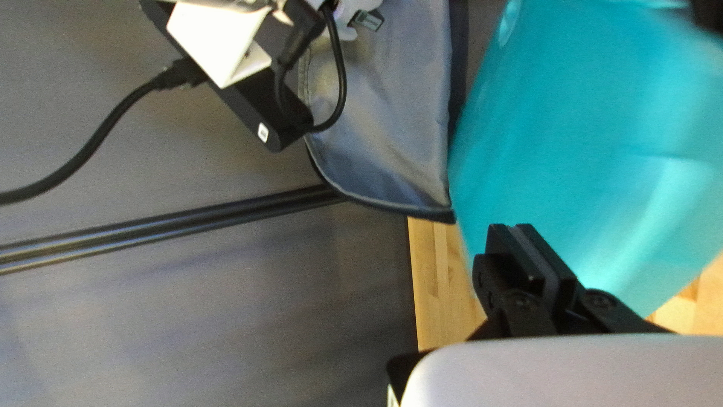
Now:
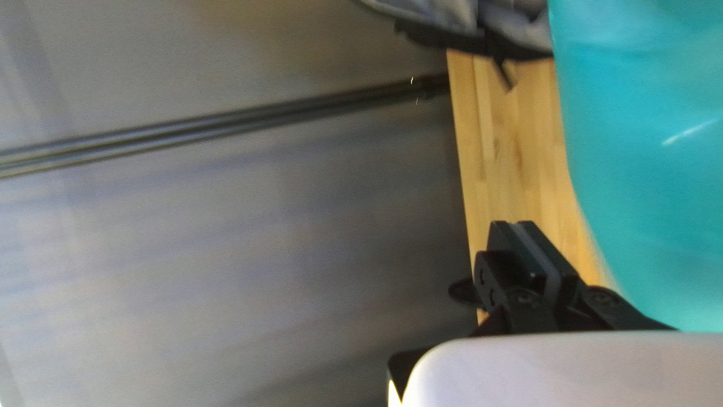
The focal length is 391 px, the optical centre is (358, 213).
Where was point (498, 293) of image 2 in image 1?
on the gripper
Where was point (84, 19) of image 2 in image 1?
[16, 116]
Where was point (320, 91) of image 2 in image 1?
[277, 189]
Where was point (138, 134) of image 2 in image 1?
[73, 239]
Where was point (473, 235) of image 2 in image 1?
[423, 340]
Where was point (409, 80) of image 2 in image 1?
hidden
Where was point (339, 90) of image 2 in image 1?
[296, 188]
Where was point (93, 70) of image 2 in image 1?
[23, 171]
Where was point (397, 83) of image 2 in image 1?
hidden
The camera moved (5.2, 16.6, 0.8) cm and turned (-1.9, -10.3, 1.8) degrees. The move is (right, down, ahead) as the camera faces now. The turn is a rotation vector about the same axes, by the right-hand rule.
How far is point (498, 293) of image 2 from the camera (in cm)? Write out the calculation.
Same point in image 1: it moves with the camera, so can't triangulate
Estimated depth: about 11.3 cm
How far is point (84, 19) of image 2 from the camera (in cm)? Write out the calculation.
Same point in image 1: (16, 116)
Lens distortion: small
Without the rotation = (16, 116) rotated by (1.9, 10.3, -1.8) degrees = (120, 124)
Disparity in y = 124 - 19 = 105 px
Pixels from centre = 124 - 213 = -89 px
Depth = (focal length * move down - pixels from centre * move ahead) / disparity = (391 * 16.6 - (-89) * 0.8) / 105 = (6490.6 - (-71.2)) / 105 = 6561.8 / 105 = 62.5 cm
